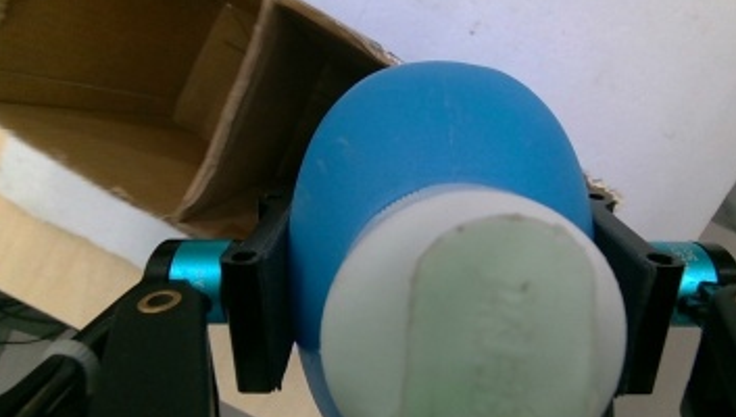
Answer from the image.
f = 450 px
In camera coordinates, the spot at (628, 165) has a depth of 31.9 cm.
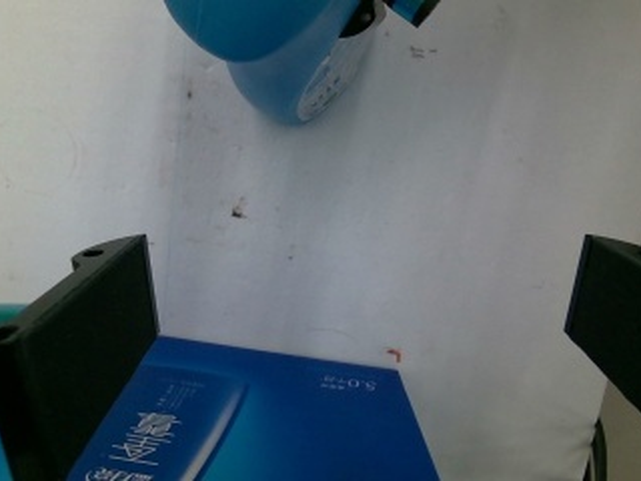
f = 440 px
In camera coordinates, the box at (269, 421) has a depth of 20.4 cm.
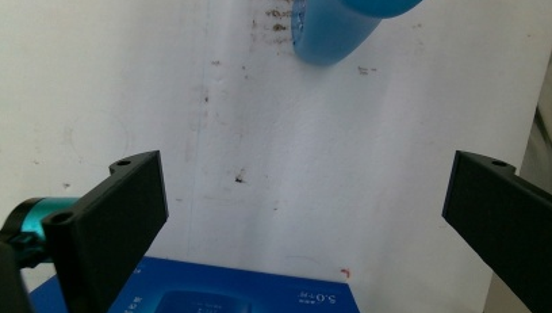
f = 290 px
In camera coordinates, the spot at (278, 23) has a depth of 24.6 cm.
